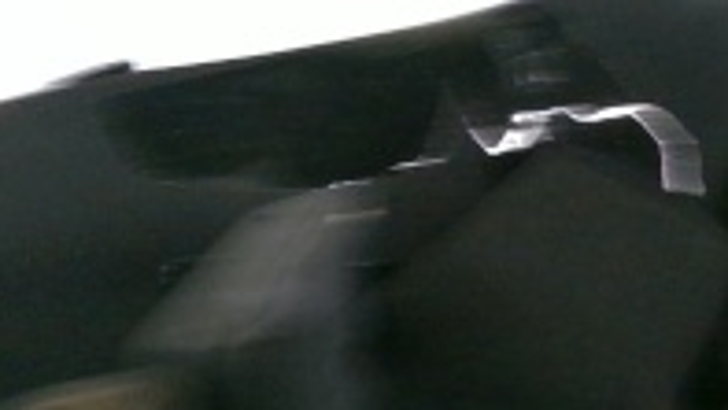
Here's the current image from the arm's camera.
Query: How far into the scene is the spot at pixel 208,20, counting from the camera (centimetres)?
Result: 15 centimetres.
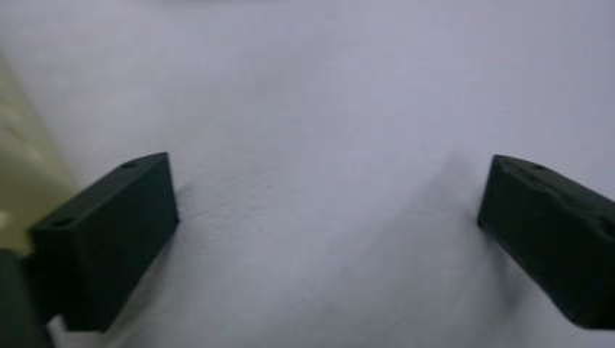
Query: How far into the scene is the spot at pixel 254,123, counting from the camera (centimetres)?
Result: 11 centimetres.
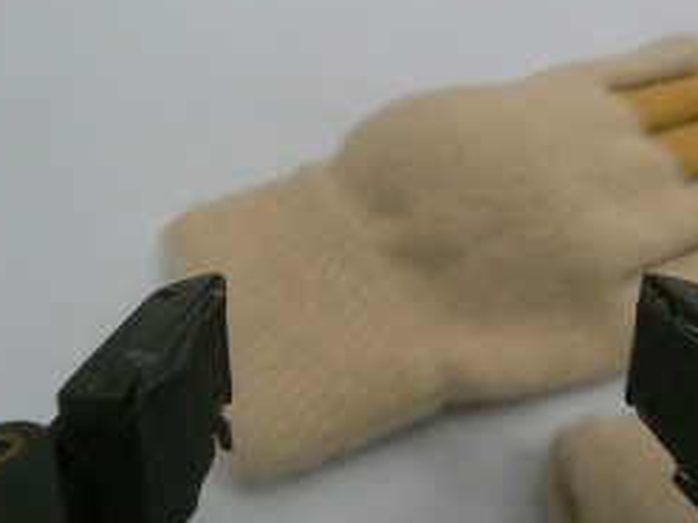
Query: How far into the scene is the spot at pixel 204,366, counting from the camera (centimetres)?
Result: 8 centimetres.
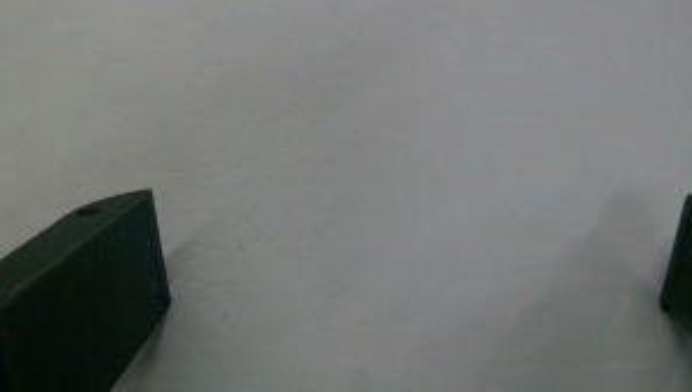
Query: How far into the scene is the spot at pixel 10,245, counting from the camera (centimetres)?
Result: 10 centimetres.
